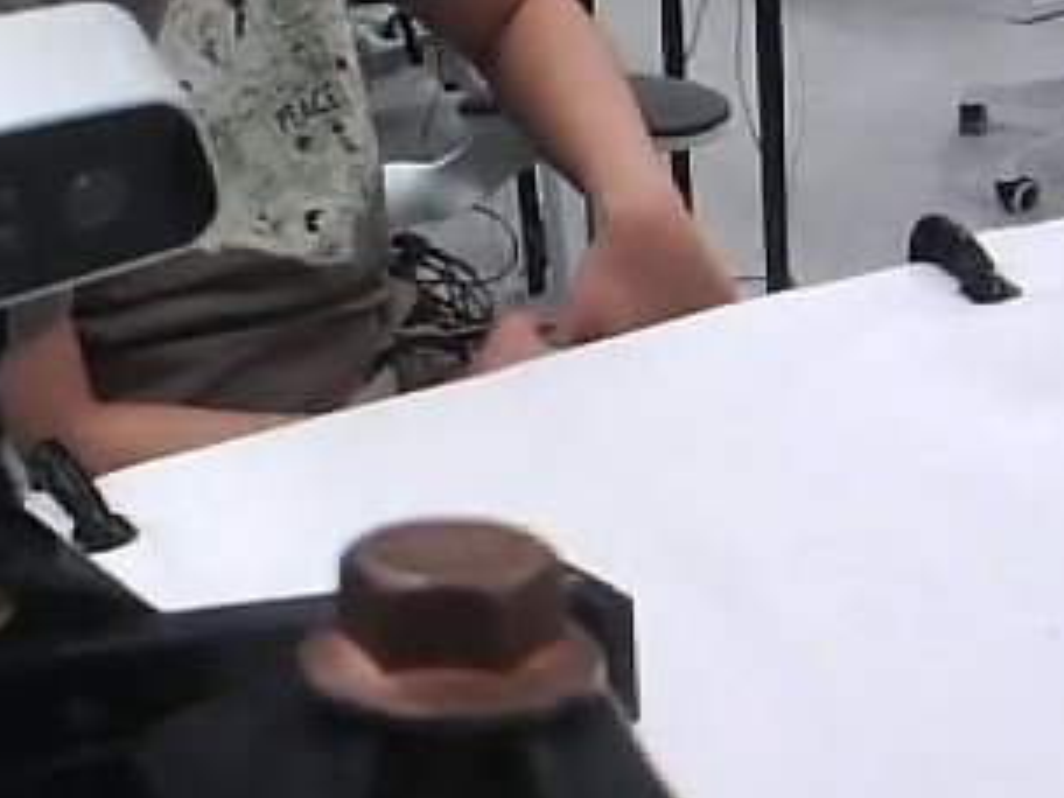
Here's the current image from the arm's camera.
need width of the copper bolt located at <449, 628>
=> 1.6 centimeters
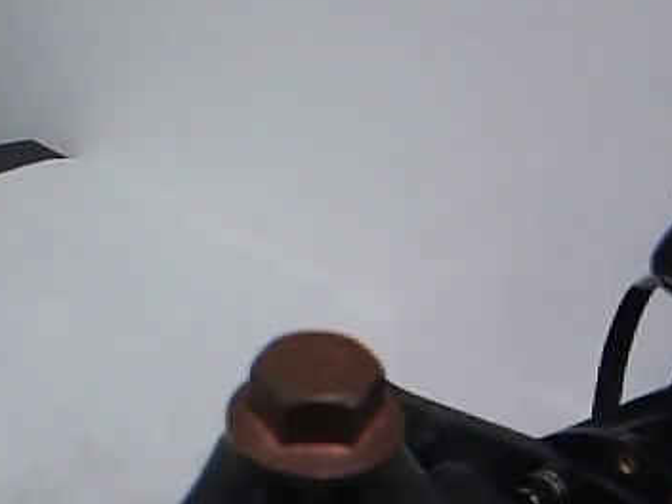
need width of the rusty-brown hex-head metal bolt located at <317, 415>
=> 1.9 centimeters
